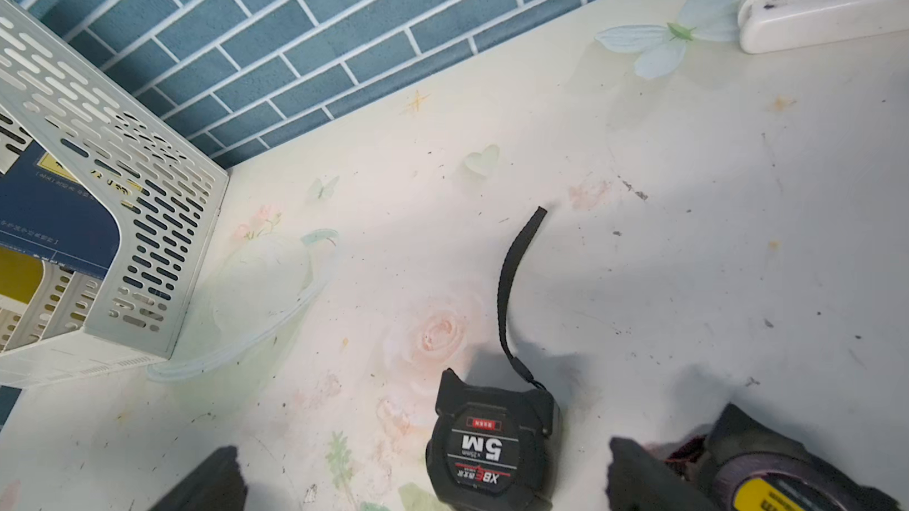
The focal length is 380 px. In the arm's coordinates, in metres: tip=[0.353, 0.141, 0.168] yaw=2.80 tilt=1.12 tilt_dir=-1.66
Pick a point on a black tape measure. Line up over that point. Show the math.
Black tape measure: at (494, 467)
Where the gripper would land: (528, 489)
Gap right in the picture ≈ -0.015 m
Gap up in the picture ≈ 0.010 m
Picture right, in the arm's axes = (cos(yaw), sin(yaw)) = (cos(2.80), sin(2.80)) = (-0.942, 0.335)
Picture up, in the arm's axes = (-sin(yaw), cos(yaw)) = (-0.335, -0.942)
Move = gap right * picture right + gap up * picture up = -0.015 * (-0.942, 0.335) + 0.010 * (-0.335, -0.942) = (0.011, -0.014) m
New position = tip + move = (0.353, 0.141) + (0.011, -0.014) = (0.364, 0.127) m
Distance to move = sqrt(0.011^2 + (-0.014)^2) = 0.018 m
Lined up to begin with (within 0.02 m)? 0.018 < 0.02, so yes
